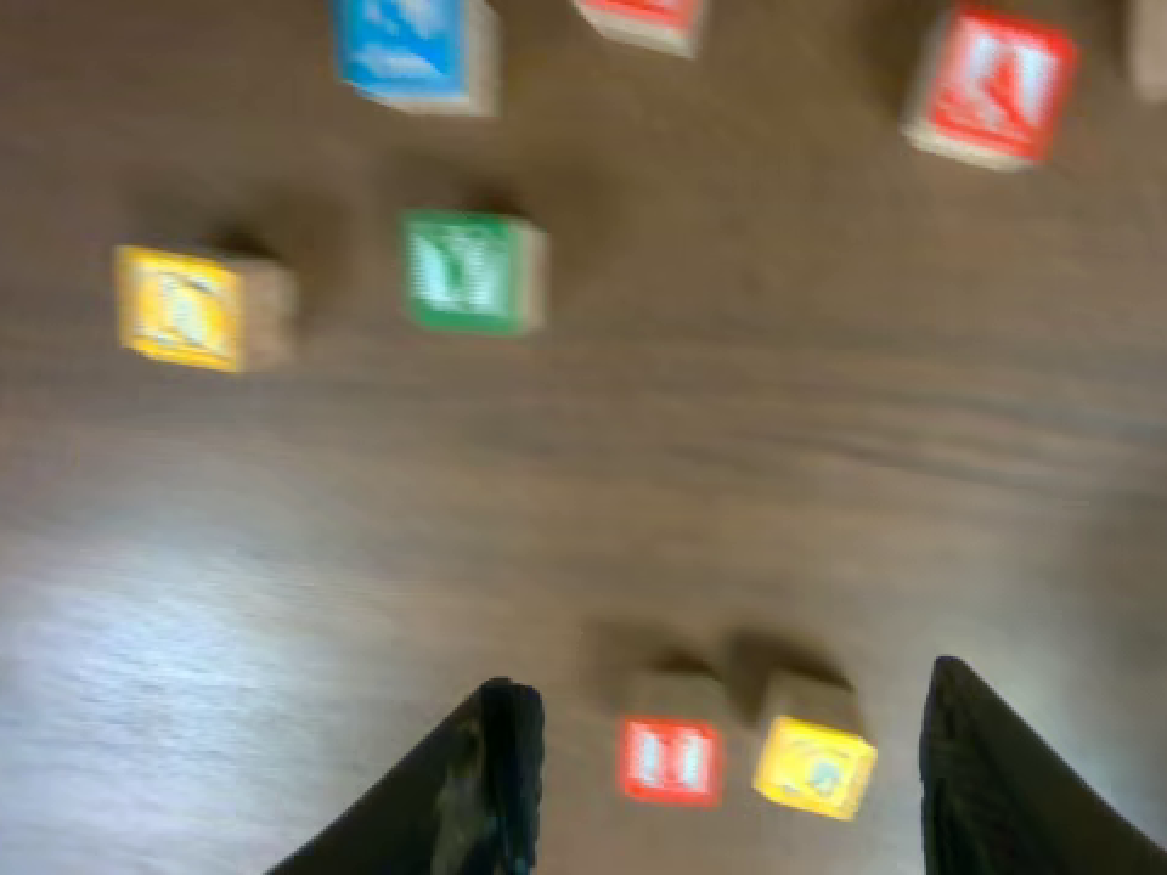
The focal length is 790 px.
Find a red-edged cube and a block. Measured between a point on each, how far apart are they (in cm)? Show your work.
Red-edged cube: pixel (672, 749), depth ≈ 25.5 cm
Block: pixel (207, 302), depth ≈ 22.8 cm
Difference in the image plane ≈ 19.4 cm
Depth difference = 25.5 − 22.8 = 2.7 cm
Total distance = √(difference in the image plane² + depth difference²) = √(19.4² + 2.7²) = 19.6 cm
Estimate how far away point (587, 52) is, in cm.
23.6
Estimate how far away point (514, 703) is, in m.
0.08
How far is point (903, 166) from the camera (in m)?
0.24
